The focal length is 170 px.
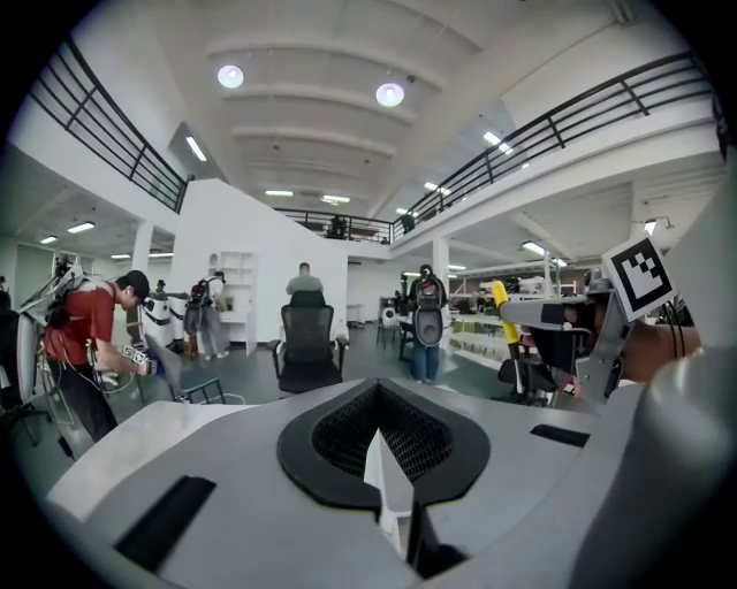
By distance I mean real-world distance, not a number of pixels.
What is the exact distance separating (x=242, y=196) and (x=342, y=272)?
8.974 ft

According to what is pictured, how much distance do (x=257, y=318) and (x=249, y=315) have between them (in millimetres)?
287

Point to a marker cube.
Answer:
(639,280)

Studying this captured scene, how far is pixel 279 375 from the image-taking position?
1286 mm

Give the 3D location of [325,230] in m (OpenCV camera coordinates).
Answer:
(-1.475, -1.960, 5.200)

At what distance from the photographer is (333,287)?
3591 millimetres

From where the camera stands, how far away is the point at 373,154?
5.07 m

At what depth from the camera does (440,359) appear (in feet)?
9.34

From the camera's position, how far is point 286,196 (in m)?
6.87

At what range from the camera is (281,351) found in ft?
9.57

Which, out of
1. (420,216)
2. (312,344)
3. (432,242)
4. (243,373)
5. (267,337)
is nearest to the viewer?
(312,344)

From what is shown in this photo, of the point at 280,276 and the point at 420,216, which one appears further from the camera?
the point at 420,216

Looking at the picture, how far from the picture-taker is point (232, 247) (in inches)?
111.52

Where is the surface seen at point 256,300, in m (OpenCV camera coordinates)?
(-2.253, 0.156, 3.019)

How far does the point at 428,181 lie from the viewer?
230.16 inches

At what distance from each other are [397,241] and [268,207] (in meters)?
3.42

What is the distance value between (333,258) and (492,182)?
3.31m

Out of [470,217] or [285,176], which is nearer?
[470,217]
